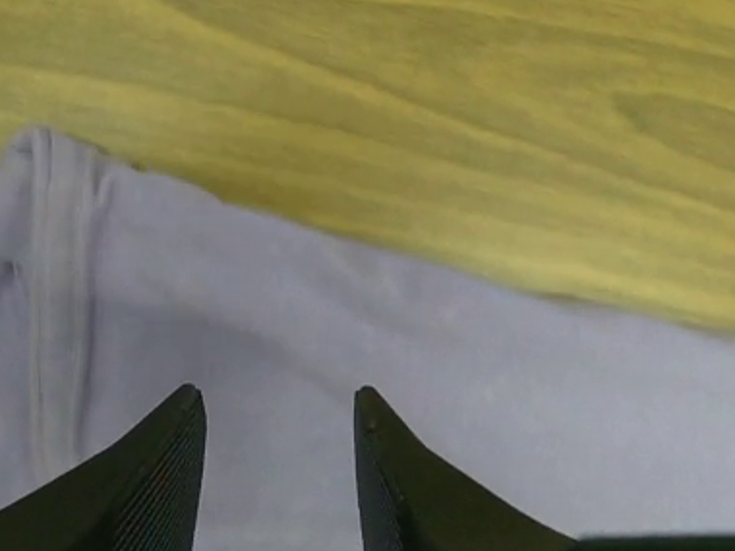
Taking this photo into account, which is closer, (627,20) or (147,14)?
(147,14)

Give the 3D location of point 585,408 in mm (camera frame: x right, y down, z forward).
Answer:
(59, 36, 209)

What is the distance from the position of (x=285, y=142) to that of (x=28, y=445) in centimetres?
9.9

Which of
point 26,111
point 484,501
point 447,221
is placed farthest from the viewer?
point 447,221

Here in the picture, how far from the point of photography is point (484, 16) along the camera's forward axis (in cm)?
19.8

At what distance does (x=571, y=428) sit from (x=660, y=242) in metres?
0.056

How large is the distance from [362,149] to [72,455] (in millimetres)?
106

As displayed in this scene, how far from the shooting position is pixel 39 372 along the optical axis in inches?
7.01

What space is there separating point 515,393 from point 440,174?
0.061 meters

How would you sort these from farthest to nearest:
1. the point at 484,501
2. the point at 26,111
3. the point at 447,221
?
the point at 447,221, the point at 26,111, the point at 484,501

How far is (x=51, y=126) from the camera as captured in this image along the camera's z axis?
0.177m

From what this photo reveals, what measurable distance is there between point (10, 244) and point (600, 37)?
15.9 centimetres

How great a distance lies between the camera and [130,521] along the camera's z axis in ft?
0.271

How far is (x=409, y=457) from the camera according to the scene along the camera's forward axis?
0.343 ft

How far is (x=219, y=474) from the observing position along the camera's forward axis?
18.8 cm

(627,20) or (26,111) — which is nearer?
(26,111)

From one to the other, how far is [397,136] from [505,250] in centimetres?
4.2

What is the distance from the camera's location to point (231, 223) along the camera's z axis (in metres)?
0.185

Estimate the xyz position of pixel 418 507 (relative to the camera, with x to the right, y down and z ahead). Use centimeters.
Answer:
(0.6, 2.6, 8.6)

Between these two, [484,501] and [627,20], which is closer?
[484,501]

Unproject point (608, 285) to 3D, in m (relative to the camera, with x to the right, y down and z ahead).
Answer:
(0.065, 0.003, 0.211)

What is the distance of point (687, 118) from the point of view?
21.2 centimetres

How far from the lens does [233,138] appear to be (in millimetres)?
187
